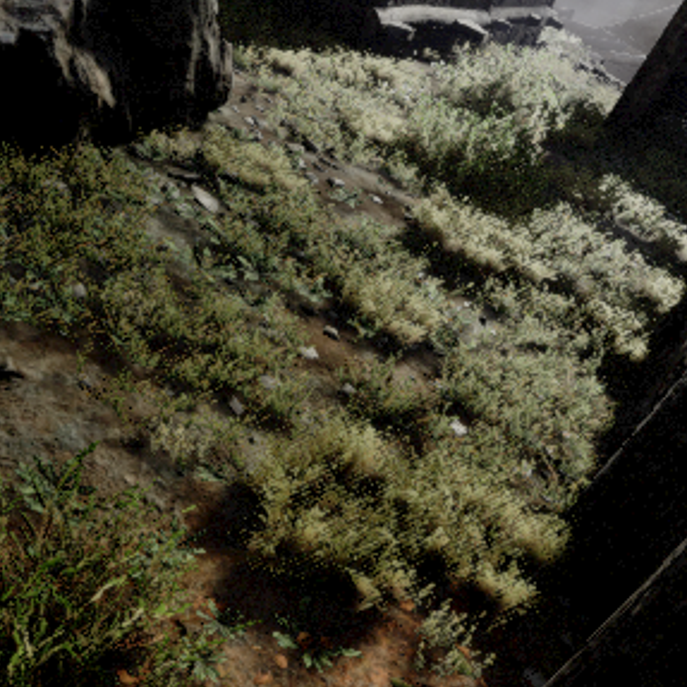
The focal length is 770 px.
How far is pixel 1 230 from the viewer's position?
12.7 feet

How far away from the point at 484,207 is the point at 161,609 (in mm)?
5433

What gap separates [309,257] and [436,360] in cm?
104

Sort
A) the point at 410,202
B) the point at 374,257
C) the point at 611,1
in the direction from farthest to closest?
1. the point at 611,1
2. the point at 410,202
3. the point at 374,257

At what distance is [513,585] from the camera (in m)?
3.22

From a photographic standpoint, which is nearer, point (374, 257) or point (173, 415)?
point (173, 415)

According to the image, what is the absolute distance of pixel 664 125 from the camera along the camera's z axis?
14937 millimetres

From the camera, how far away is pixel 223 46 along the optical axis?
6.03m

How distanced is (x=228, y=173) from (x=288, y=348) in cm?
198

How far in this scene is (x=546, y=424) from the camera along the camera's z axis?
4.47m

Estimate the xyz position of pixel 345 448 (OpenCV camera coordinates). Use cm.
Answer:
(0, 47, 326)

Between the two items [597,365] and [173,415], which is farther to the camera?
[597,365]

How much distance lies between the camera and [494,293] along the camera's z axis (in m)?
5.62

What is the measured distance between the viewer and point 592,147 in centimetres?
1096

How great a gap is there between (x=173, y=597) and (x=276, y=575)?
0.42m

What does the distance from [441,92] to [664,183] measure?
119 inches

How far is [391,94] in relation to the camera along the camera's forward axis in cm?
928

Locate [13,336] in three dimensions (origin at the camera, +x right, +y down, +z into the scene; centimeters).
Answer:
(-145, -2, 330)

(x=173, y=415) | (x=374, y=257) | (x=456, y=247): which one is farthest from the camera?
(x=456, y=247)

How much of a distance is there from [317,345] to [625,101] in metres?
9.80

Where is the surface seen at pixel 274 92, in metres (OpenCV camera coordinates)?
(-0.69, -2.34, 7.77)

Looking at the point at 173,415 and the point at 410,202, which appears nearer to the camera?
the point at 173,415

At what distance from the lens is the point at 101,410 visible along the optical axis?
313 cm
